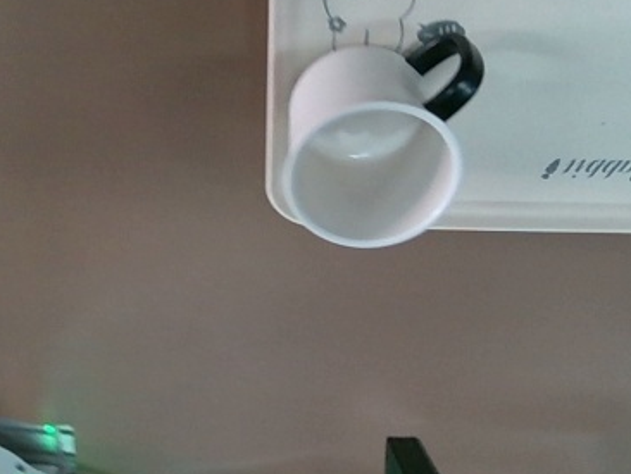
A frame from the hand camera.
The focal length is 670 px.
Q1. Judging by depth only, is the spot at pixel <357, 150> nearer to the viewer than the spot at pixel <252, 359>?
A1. Yep.

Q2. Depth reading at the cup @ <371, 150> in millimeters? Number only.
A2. 453

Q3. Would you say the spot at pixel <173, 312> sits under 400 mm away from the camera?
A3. Nope.

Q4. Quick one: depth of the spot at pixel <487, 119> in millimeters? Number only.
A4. 443

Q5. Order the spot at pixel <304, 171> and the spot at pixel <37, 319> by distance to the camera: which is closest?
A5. spot at pixel <304, 171>

